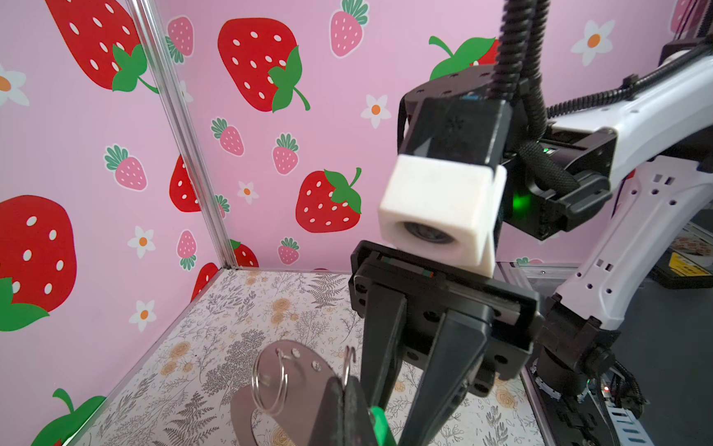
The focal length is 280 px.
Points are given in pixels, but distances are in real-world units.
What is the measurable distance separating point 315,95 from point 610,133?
0.511 meters

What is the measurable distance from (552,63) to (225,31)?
0.635 m

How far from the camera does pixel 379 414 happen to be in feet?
0.370

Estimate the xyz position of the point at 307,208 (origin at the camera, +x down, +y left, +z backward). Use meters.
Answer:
(-0.033, 0.133, -0.729)

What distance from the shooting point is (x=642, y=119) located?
0.767 ft

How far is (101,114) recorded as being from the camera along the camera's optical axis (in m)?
0.503

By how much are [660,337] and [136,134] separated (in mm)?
1069

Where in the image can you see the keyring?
(284, 382)

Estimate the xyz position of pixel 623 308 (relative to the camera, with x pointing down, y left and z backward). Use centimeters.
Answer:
(10.0, -33.2, -35.6)

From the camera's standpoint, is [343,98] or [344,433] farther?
[343,98]

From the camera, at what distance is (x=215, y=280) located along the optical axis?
755 mm

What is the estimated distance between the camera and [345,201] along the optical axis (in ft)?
2.297

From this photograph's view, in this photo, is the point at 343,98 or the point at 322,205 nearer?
the point at 343,98

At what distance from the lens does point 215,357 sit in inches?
21.07

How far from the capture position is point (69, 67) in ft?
1.501

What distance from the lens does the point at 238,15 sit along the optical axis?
56.0cm

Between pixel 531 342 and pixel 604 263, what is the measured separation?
1.010ft

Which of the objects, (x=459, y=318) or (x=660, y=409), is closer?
(x=459, y=318)
